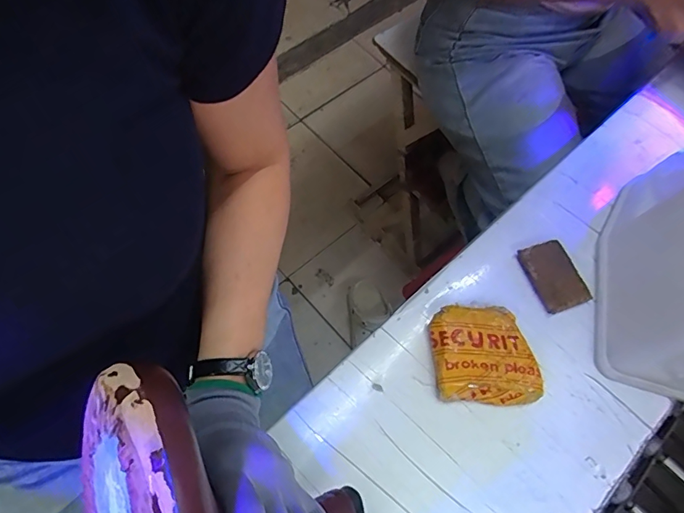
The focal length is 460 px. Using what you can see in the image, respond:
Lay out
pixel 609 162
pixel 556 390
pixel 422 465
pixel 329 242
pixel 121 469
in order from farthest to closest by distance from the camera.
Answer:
pixel 329 242 → pixel 609 162 → pixel 556 390 → pixel 422 465 → pixel 121 469

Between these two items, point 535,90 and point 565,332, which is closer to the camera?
point 565,332

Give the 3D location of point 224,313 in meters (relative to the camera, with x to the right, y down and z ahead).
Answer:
(-0.086, 0.042, 0.332)

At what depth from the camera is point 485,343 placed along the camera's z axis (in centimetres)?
42.6

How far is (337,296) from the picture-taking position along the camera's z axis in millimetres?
1281

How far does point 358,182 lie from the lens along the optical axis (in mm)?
1448

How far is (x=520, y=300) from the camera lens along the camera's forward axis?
1.540 ft

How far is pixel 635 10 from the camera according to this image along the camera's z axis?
75.3 centimetres

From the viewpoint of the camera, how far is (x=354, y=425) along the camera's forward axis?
400 mm

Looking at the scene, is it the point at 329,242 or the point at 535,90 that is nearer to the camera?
the point at 535,90

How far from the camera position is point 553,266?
18.96 inches

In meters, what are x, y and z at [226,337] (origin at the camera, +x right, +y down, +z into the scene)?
(-0.084, 0.059, 0.329)

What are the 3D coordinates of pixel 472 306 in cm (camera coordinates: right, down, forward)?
(12.4, 4.8, 45.0)

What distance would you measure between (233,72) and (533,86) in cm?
58.0

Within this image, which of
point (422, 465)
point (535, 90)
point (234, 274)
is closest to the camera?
point (234, 274)

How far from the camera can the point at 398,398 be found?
1.364 ft

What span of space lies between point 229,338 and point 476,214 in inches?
23.15

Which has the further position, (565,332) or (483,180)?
(483,180)

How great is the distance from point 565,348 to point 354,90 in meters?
1.512

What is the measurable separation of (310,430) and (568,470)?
22.4 centimetres

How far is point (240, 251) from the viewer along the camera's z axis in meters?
0.342

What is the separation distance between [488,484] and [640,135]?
18.22 inches

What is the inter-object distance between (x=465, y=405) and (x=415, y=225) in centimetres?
81.3
